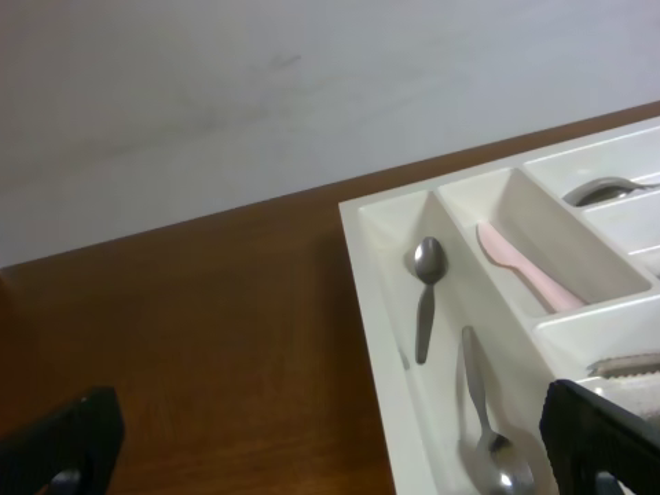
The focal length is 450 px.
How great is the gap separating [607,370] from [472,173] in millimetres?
220

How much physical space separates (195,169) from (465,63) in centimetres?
37.0

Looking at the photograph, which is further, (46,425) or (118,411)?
(118,411)

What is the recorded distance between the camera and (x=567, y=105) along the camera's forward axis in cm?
56.9

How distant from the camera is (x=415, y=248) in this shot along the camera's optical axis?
426mm

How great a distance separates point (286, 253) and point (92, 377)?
21.8 centimetres

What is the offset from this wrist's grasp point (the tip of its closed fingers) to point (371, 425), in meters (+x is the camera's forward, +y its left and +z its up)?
(0.189, -0.027, -0.080)

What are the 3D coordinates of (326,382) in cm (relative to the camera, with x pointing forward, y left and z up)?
(32.4, 0.2, -9.8)

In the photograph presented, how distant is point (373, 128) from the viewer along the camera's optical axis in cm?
57.9

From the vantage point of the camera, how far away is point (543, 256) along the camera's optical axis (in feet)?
1.184

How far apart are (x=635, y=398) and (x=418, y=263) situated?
0.601 ft

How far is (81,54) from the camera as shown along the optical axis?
1.735 feet

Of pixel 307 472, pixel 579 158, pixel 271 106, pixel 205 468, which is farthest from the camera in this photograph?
pixel 271 106

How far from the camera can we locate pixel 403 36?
1.725 feet

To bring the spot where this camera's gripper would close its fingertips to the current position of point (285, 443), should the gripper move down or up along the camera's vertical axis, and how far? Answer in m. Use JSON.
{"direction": "down", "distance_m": 0.094}

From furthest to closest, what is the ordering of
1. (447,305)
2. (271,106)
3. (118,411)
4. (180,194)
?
(180,194), (271,106), (447,305), (118,411)

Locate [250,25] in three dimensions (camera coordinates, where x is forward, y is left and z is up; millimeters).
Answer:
(517, 92, 258)

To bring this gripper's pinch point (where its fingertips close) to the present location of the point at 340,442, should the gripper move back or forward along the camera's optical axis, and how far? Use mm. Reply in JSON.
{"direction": "forward", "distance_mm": 186}

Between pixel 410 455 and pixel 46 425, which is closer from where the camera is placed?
pixel 46 425

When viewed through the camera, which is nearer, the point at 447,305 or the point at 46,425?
the point at 46,425

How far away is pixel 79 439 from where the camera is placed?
80 millimetres

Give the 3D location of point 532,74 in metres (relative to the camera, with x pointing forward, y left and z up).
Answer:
(0.550, -0.253, 0.215)

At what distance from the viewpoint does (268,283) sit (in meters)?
0.449

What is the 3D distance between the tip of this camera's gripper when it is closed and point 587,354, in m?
0.227

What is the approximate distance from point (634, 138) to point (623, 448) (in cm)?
43.8

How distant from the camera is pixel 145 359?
1.314ft

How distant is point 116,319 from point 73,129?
0.881 ft
